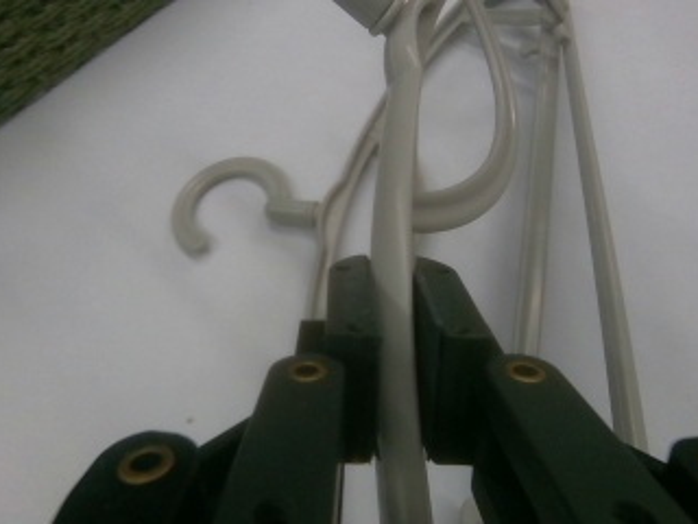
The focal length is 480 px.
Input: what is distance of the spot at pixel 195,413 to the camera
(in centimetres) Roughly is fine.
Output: About 20 cm.
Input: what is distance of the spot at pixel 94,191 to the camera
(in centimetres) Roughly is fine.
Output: About 27 cm.
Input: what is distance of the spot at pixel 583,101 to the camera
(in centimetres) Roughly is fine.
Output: About 26 cm.
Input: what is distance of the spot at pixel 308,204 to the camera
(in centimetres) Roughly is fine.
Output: About 24 cm.
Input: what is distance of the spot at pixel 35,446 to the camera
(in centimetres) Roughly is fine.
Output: About 21 cm.
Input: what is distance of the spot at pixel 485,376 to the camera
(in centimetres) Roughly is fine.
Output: About 7 cm.
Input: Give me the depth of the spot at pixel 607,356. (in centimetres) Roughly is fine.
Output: It's 19 cm away.
